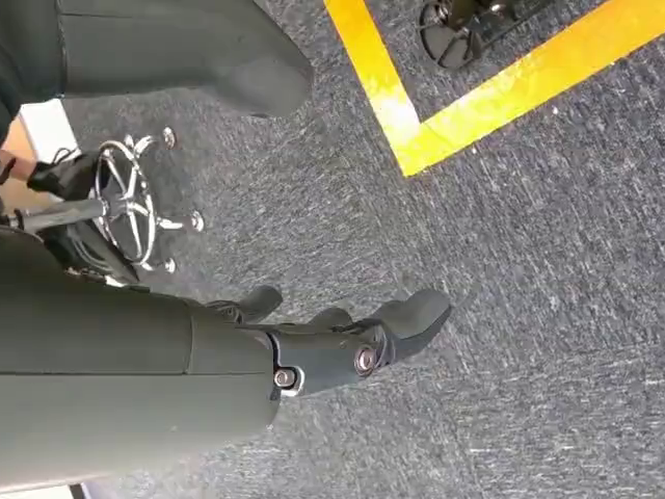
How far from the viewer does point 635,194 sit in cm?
50.1

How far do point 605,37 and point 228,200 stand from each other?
711 mm

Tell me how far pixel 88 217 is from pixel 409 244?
0.800 metres

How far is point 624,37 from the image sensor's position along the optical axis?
0.475m

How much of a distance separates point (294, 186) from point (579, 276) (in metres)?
0.484

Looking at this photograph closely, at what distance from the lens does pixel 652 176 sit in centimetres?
48.8

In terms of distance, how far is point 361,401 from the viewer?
846mm

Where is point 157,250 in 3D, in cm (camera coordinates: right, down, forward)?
(-46.5, 0.2, 118.1)

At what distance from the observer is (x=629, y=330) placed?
1.757 feet

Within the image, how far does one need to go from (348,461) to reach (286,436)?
17.9cm

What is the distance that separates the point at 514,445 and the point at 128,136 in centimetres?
110.2

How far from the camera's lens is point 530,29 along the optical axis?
52.7 centimetres

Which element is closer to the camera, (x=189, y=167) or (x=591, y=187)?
(x=591, y=187)

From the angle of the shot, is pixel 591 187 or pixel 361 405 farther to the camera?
pixel 361 405

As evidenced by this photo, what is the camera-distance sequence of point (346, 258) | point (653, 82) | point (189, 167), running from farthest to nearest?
point (189, 167), point (346, 258), point (653, 82)

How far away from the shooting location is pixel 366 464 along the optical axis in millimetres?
877

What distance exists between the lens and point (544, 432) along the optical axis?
0.631 meters

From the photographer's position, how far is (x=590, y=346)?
0.567m

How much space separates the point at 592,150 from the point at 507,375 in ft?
1.069

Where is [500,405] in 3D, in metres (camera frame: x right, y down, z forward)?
(0.248, 0.232, 0.666)

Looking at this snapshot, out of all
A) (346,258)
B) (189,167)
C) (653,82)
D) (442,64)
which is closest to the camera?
(653,82)

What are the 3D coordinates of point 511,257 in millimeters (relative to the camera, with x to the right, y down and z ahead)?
(239, 11, 605)

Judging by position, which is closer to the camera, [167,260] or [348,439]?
[348,439]
